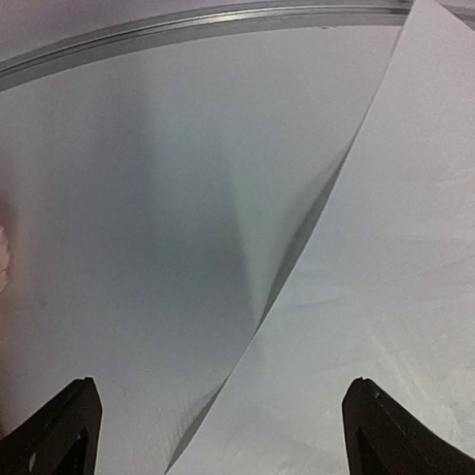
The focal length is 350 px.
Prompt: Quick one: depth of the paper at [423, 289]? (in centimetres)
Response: 20.3cm

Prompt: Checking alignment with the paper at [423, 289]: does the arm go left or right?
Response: right

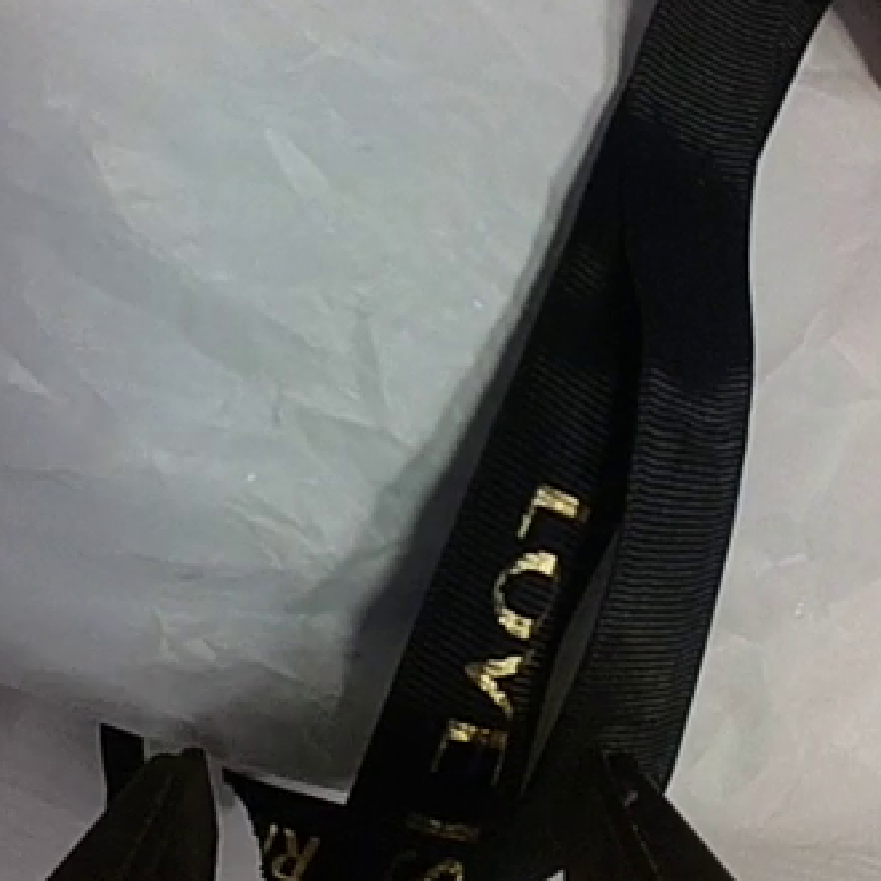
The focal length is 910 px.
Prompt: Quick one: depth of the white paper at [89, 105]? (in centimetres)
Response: 8.7cm

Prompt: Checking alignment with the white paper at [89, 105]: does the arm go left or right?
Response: left

